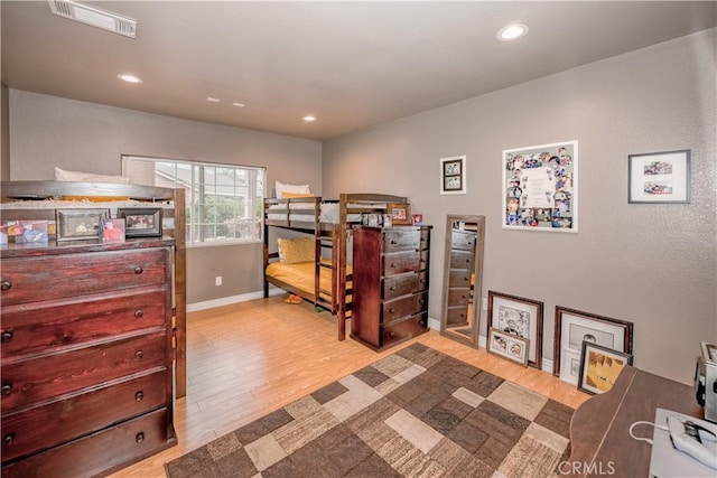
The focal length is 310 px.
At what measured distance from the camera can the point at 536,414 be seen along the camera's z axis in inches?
84.1

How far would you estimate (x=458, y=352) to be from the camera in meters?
3.09

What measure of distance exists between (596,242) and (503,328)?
3.65ft

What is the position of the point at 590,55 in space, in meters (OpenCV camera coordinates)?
(1.69, -1.34, 2.26)

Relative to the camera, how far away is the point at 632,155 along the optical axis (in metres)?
2.23

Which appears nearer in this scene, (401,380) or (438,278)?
(401,380)

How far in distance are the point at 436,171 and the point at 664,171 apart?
1.88m

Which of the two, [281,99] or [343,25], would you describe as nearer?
[343,25]

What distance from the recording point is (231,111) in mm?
3625

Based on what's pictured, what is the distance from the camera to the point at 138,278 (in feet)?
5.32

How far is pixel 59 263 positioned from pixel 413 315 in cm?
291

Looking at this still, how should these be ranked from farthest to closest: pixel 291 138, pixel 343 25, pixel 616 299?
1. pixel 291 138
2. pixel 616 299
3. pixel 343 25

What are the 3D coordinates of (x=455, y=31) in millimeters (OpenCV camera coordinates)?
(612, -1309, 1959)

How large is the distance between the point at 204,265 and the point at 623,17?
4.73 meters

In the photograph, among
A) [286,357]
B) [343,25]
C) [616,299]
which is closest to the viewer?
[343,25]

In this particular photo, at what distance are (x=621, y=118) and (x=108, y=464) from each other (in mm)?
3887

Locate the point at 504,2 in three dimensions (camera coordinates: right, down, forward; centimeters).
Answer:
(79, -127, 167)

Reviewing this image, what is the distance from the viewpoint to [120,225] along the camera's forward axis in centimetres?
167

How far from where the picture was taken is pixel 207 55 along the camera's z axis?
2270 mm

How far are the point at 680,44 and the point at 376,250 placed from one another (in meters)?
2.58

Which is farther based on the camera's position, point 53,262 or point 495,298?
point 495,298

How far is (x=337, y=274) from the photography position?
345cm

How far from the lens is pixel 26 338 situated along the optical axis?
1.37 m
